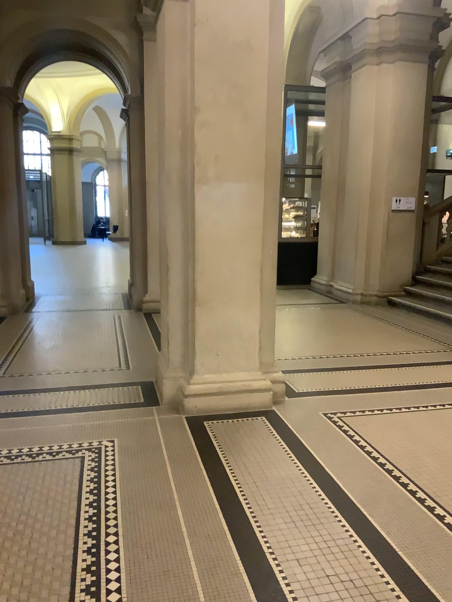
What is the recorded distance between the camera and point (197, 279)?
3.76 m

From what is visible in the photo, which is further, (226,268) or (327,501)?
(226,268)

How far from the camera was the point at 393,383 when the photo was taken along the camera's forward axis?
14.7 feet

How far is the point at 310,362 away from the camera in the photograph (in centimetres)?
491

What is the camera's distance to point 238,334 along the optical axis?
3914mm

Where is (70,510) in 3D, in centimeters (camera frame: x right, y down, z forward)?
(-79, 110, 256)

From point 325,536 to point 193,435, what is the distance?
4.27ft

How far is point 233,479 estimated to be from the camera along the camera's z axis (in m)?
2.88

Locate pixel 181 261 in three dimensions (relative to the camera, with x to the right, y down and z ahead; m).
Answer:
(-0.33, -0.25, 3.77)

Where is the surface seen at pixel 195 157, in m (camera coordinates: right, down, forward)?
(-0.21, -0.98, 3.60)

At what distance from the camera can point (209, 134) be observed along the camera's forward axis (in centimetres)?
359

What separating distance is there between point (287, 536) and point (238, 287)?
1904 millimetres

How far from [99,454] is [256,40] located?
3081 millimetres

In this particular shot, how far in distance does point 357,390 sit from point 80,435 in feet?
7.65

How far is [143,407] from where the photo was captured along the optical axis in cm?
395

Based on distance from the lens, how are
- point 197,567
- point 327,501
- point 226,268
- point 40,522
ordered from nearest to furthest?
point 197,567 < point 40,522 < point 327,501 < point 226,268

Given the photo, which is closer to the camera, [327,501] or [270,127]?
[327,501]

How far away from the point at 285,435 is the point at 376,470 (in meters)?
0.70

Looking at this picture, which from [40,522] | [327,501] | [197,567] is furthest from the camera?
[327,501]

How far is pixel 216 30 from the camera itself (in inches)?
138

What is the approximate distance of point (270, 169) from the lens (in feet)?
12.9

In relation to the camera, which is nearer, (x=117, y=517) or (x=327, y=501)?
(x=117, y=517)

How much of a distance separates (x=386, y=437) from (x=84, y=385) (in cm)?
249
